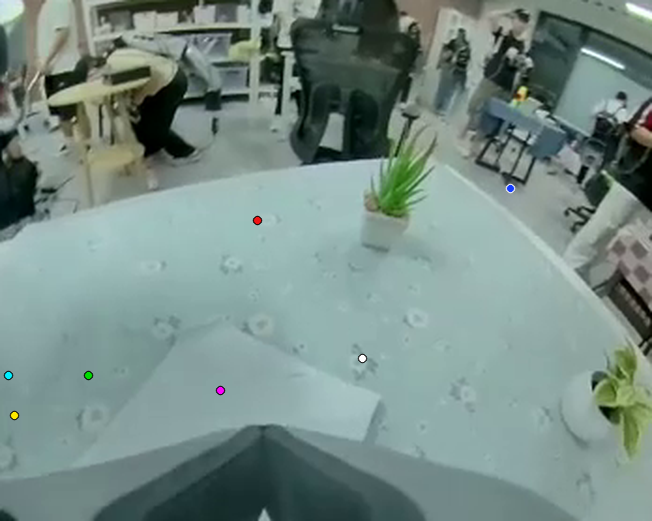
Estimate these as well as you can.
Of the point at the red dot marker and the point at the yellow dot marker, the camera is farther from the point at the red dot marker.
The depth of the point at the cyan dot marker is 12.6cm.
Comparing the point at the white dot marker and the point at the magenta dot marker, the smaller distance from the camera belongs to the point at the magenta dot marker.
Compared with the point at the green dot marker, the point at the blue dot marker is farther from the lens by 272.2cm.
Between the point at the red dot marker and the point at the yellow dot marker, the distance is 31.1cm.
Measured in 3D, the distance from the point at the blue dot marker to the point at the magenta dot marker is 350.9cm.
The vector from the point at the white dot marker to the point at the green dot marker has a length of 21.9cm.
